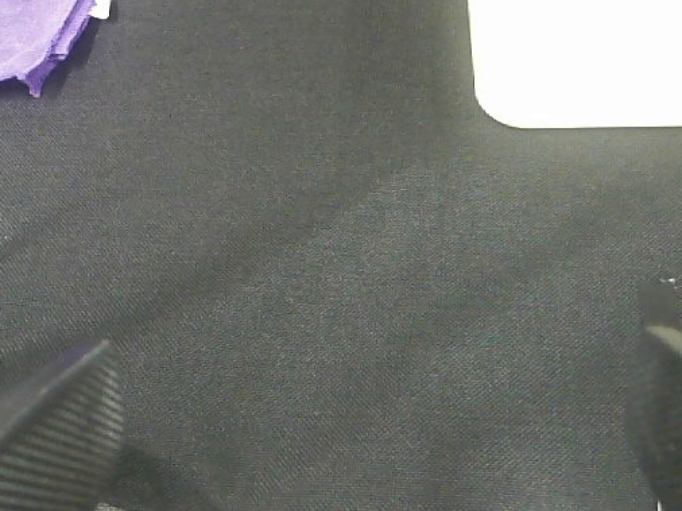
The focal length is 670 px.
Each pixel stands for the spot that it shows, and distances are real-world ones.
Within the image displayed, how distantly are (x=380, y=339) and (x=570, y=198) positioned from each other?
143 millimetres

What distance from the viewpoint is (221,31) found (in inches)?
19.21

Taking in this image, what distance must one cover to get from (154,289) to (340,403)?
12.5 centimetres

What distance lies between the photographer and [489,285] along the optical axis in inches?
14.62

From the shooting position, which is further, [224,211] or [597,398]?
[224,211]

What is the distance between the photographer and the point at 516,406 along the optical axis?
0.338m

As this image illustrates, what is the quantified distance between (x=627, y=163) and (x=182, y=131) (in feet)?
0.927

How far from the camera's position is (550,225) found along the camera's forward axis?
1.268 feet

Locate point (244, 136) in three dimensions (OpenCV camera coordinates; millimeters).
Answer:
(-63, -77, 438)

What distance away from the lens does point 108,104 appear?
0.461m

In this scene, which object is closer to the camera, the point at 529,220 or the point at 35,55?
the point at 529,220

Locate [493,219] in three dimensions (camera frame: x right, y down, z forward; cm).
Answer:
(9.0, -2.1, 39.2)

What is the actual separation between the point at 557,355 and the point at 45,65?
38.4 centimetres

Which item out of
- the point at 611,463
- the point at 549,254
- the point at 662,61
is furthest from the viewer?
the point at 662,61

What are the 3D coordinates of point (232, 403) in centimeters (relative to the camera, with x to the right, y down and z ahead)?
(-5.5, 7.5, 35.1)

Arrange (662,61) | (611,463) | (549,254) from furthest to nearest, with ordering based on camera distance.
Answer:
(662,61)
(549,254)
(611,463)

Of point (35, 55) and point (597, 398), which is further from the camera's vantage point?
point (35, 55)

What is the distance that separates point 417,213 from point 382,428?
0.127 metres

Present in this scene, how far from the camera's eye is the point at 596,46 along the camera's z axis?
1.467 feet

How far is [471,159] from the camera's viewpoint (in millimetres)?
414

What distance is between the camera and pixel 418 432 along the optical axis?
1.103 feet

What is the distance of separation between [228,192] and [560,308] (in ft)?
0.677

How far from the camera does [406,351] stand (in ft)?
1.171
